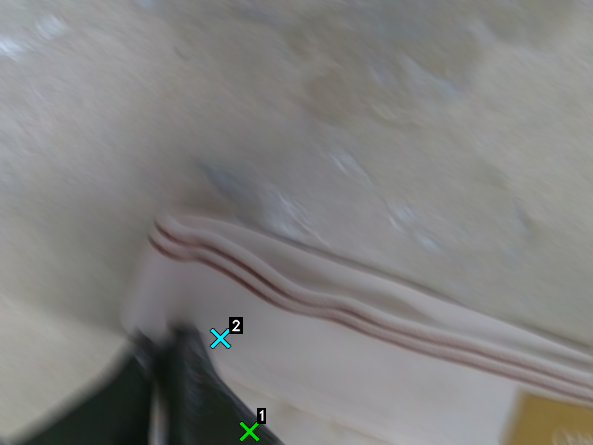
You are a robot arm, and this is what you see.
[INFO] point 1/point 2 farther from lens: point 2
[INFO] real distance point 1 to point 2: 0.065 m
